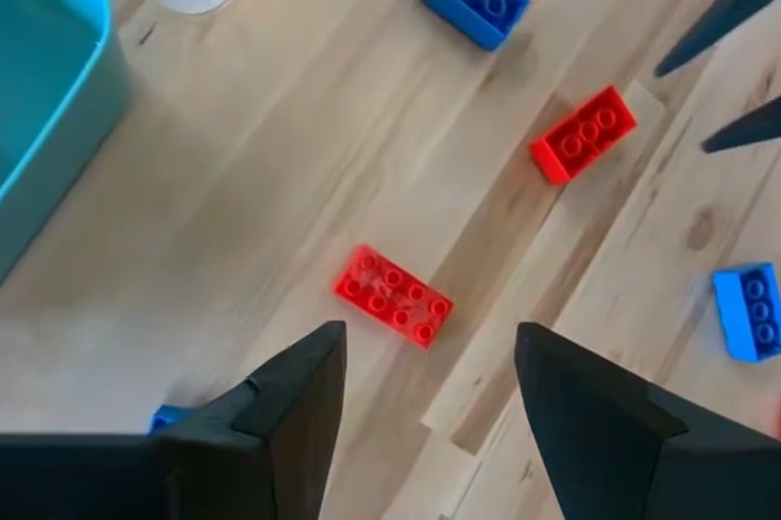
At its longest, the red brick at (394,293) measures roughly 0.067 meters.
